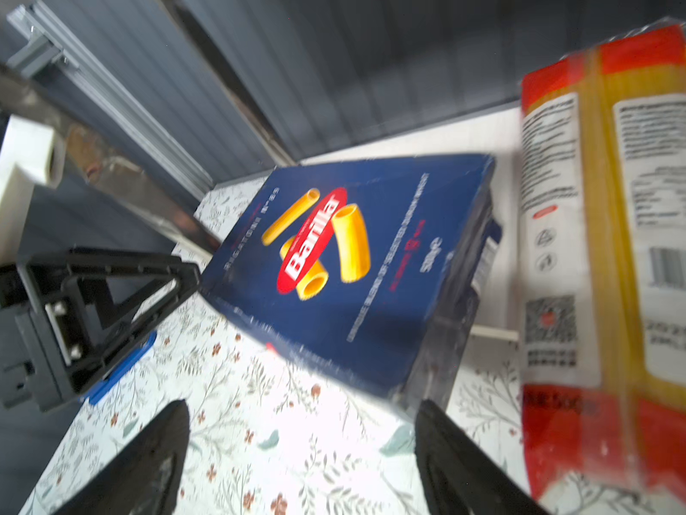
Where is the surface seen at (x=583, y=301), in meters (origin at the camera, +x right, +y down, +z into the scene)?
(0.112, 0.019, 0.155)

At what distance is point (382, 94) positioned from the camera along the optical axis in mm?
438

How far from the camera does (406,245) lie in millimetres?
166

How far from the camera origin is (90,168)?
0.649ft

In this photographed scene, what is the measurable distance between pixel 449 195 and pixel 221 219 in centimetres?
50.9

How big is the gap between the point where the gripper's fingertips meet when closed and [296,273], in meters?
0.108

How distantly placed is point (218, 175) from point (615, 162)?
0.712 metres

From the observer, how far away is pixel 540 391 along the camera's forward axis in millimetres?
150

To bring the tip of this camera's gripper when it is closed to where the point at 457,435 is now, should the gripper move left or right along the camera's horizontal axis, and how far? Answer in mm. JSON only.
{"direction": "right", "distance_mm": 45}

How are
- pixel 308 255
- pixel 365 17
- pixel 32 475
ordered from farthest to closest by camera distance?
pixel 32 475 → pixel 365 17 → pixel 308 255

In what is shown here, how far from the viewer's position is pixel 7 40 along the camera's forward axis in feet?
1.326

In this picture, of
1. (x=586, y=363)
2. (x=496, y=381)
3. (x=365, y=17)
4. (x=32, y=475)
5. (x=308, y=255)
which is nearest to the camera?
(x=586, y=363)

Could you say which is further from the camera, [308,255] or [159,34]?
[159,34]

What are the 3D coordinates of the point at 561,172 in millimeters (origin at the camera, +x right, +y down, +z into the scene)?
(132, -49, 198)

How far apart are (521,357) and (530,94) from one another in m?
0.201

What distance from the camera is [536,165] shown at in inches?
8.43

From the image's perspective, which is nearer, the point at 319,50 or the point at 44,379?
the point at 44,379

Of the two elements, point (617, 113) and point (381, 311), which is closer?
point (381, 311)

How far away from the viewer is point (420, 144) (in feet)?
1.031

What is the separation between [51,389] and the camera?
111 mm

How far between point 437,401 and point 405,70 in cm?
39.4

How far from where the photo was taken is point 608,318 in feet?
0.482

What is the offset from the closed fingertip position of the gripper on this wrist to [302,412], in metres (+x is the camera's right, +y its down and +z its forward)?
(-0.026, 0.095, 0.192)

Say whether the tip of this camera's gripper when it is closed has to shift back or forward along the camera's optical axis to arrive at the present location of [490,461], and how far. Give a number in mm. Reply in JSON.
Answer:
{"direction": "back", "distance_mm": 19}

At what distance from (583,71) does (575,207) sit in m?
0.116

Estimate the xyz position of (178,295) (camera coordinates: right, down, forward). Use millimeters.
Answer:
(-97, 21, 158)

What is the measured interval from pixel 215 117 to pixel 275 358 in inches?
18.29
